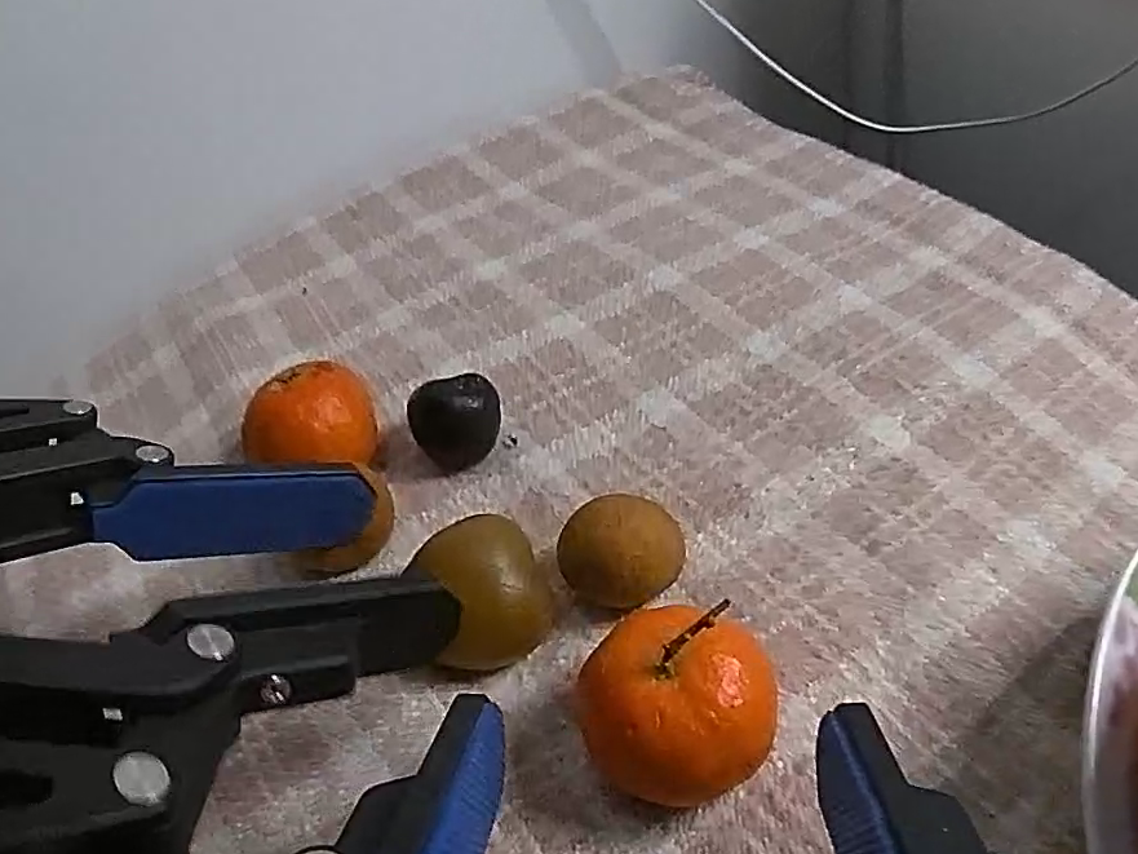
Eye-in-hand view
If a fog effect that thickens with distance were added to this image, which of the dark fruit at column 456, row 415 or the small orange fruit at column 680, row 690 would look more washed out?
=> The dark fruit.
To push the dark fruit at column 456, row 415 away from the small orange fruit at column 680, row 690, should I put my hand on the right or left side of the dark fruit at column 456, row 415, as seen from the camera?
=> Right.
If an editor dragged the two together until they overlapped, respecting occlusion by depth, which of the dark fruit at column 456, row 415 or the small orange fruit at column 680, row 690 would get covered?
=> The dark fruit.
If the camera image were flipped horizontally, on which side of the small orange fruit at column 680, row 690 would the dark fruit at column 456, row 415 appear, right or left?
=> Right.
